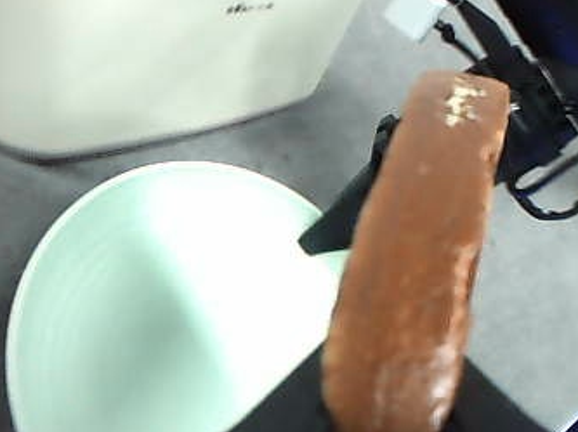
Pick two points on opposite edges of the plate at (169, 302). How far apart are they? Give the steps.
Physical size ≈ 18.7 cm
Opposite edges: (12, 419), (306, 201)
Apparent size = √((306 - 12)² + (419 - 201)²) = 366 px
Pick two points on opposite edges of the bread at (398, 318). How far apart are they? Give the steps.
Physical size ≈ 1.6 cm
Opposite edges: (336, 308), (467, 330)
Apparent size = √((467 - 336)² + (330 - 308)²) = 133 px
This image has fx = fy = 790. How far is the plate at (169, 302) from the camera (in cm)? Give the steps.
Depth = focal length × physical size / apparent size = 790 × 18.7 / 366 = 40.4 cm
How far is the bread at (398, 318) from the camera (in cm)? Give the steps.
Depth = focal length × physical size / apparent size = 790 × 1.6 / 133 = 9.5 cm
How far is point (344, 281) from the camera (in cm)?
9.7
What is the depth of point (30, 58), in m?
0.39
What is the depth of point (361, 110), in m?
0.61
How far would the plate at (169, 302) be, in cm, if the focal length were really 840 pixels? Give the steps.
Depth = focal length × physical size / apparent size = 840 × 18.7 / 366 = 42.9 cm
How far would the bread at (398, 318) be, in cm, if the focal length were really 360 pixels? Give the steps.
Depth = focal length × physical size / apparent size = 360 × 1.6 / 133 = 4.3 cm
